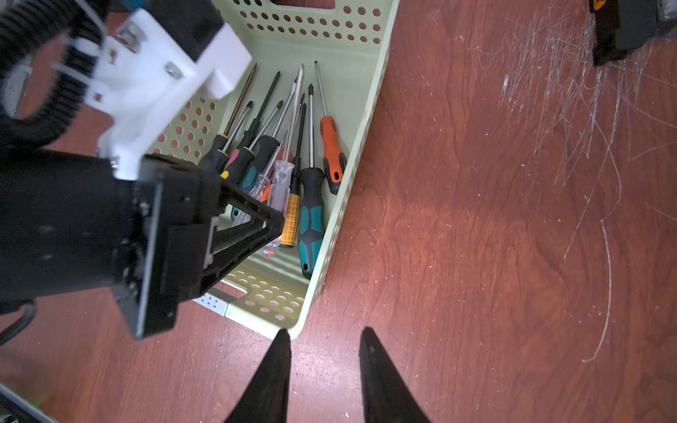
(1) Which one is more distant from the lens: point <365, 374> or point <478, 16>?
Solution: point <478, 16>
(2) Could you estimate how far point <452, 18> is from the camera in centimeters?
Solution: ~26.1 centimeters
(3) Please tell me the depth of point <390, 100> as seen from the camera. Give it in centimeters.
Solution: ~26.6 centimeters
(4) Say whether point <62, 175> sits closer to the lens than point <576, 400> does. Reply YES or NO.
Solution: YES
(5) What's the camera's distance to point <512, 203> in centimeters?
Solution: ~22.9 centimeters
